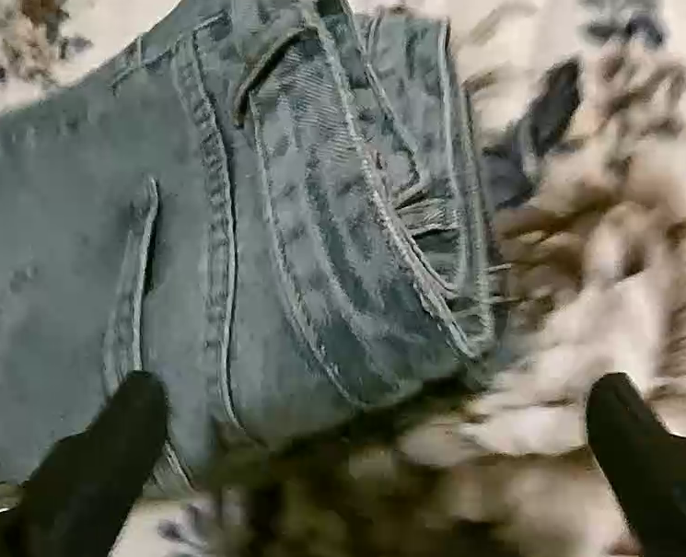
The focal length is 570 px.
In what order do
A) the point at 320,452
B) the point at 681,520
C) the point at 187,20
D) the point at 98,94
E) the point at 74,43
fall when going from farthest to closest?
the point at 74,43
the point at 320,452
the point at 98,94
the point at 187,20
the point at 681,520

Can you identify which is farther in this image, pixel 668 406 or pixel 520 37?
pixel 520 37

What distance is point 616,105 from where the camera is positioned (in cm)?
24.8

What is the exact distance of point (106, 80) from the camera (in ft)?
0.726

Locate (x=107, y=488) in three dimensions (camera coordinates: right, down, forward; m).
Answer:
(-0.036, 0.032, 0.077)

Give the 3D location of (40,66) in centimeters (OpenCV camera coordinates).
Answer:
(-29.1, -19.2, 45.7)

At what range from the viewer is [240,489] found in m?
0.276

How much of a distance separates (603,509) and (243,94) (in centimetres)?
21.5

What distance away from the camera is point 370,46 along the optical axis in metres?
0.149

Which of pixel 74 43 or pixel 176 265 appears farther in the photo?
pixel 74 43

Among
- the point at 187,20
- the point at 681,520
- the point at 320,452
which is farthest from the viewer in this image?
the point at 320,452

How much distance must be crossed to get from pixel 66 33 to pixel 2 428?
0.415m

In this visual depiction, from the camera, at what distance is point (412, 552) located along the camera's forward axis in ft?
0.779

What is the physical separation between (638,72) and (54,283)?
28.7 cm

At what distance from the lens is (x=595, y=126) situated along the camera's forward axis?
25.0cm

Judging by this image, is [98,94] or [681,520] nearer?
[681,520]

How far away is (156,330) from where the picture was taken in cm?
16.6

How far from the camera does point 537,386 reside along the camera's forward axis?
23.2cm

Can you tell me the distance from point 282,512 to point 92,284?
14.7 cm

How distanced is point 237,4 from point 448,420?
0.190 metres

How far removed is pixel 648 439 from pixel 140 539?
0.297m

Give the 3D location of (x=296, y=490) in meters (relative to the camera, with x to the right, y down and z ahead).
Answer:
(-0.024, 0.104, 0.265)

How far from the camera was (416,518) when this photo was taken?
24.1 centimetres
